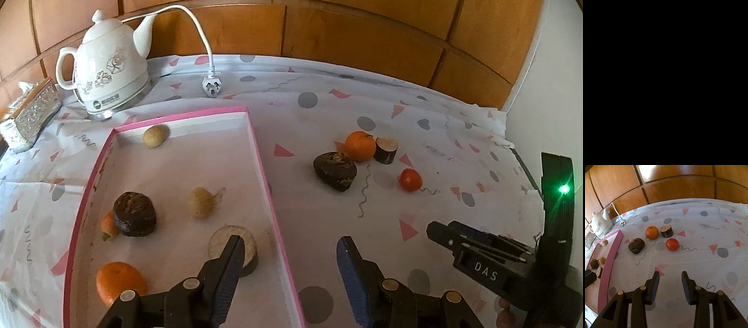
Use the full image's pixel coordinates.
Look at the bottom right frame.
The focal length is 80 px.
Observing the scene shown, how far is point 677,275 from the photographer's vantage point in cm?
13.6

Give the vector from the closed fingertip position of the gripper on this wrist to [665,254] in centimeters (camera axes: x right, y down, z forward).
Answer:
(-0.9, -2.8, 4.9)

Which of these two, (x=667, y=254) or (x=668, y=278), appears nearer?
(x=668, y=278)

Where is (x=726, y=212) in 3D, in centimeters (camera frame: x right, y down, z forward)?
(23.2, -14.0, 21.1)

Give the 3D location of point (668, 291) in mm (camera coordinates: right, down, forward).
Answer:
(3, 79, 118)

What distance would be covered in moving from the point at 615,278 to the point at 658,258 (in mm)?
129

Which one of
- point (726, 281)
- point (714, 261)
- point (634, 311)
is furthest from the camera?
point (714, 261)

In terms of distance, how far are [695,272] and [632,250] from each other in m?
0.160

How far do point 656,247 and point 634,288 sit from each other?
113 mm

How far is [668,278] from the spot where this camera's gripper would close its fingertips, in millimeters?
17

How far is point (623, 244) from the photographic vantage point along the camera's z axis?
235 mm

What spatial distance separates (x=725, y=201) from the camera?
11.08 inches

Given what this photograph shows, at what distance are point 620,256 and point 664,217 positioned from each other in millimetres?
205

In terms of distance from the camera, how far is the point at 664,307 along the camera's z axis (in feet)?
0.325

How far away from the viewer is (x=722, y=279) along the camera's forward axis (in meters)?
0.104

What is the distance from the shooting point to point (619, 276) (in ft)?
0.518

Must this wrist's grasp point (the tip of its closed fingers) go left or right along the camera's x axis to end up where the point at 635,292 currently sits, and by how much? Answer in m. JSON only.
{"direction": "left", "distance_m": 0.039}

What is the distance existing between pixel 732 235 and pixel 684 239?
149mm

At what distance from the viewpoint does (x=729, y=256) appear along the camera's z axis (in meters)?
0.128

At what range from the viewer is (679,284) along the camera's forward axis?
0.123m

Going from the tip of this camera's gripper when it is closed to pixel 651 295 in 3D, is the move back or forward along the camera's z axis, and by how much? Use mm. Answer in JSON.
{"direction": "back", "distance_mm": 61}

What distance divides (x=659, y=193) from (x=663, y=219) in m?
0.207

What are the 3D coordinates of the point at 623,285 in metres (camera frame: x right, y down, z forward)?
(-0.101, 0.087, 0.140)

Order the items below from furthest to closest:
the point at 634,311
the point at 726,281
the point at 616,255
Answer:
the point at 616,255 → the point at 726,281 → the point at 634,311

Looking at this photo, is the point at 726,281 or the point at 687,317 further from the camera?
the point at 726,281

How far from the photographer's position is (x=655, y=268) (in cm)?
15.6

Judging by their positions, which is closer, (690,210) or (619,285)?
(619,285)
